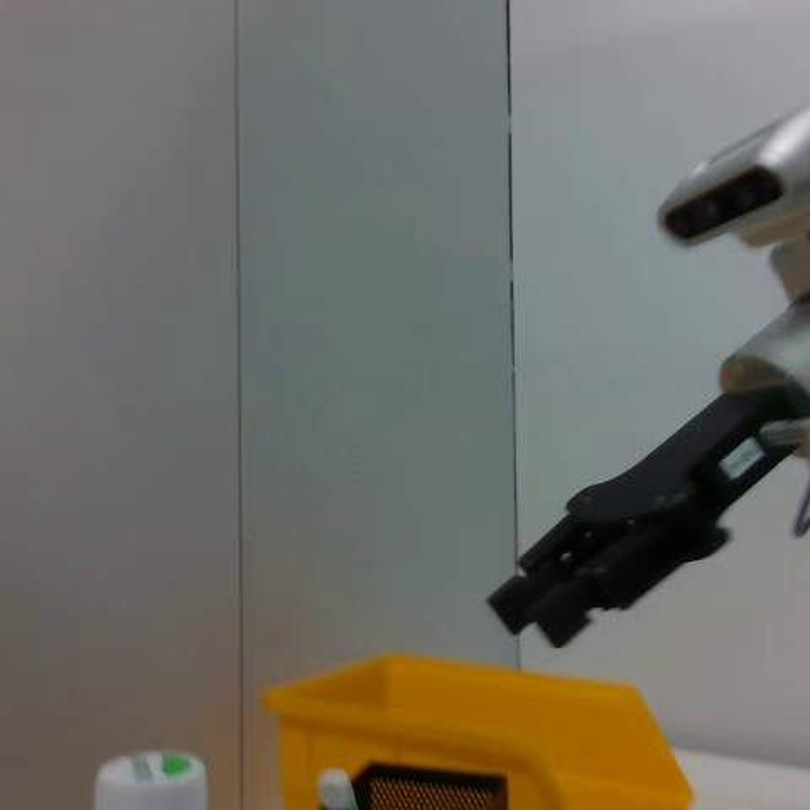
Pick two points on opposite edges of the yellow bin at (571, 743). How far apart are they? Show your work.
Actual size ≈ 22.9 cm
Opposite edges: (279, 732), (660, 732)
Size in the image = 660 − 279 = 381 px
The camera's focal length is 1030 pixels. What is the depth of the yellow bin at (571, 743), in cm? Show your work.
Distance from the camera = focal length × actual size / size in the image = 1030 × 22.9 / 381 = 61.9 cm
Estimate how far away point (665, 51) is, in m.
0.952
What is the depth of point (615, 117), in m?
0.976
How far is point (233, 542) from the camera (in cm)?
68.5
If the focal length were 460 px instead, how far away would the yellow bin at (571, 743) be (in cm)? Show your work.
Distance from the camera = focal length × actual size / size in the image = 460 × 22.9 / 381 = 27.6 cm
